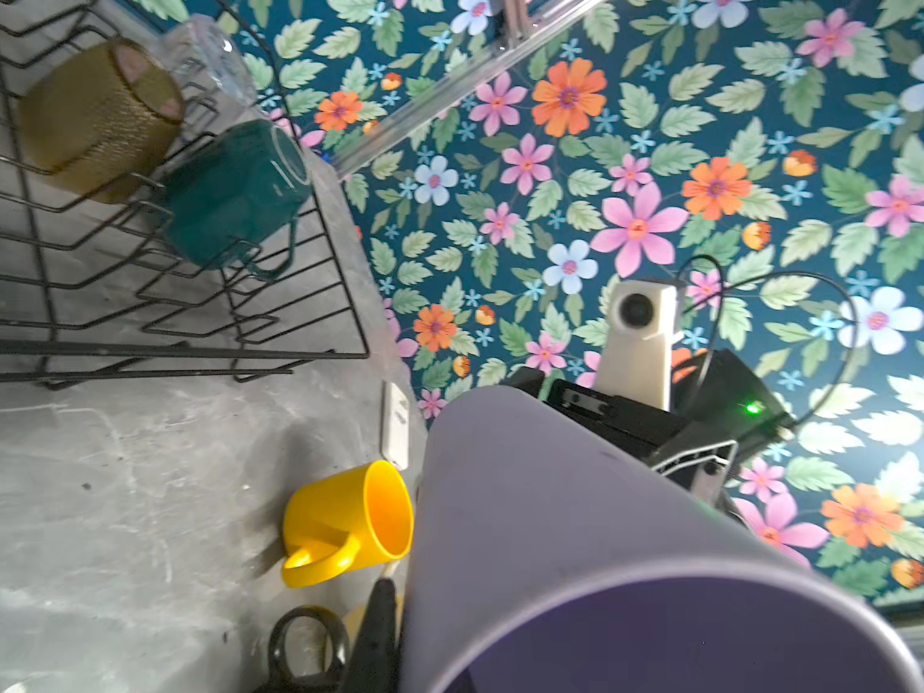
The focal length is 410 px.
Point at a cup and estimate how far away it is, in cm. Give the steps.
Location: (103, 112)
Endpoints: (43, 179), (157, 62)
Size in the image = sqrt((157 - 43)^2 + (179 - 62)^2) = 163 px
True size ≈ 10.3 cm
Depth = focal length * true size / size in the image = 410 * 10.3 / 163 = 25.9 cm
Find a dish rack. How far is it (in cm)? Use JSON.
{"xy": [14, 282], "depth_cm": 25.0}
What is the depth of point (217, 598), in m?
0.297
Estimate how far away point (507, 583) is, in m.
0.061
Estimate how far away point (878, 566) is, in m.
0.596
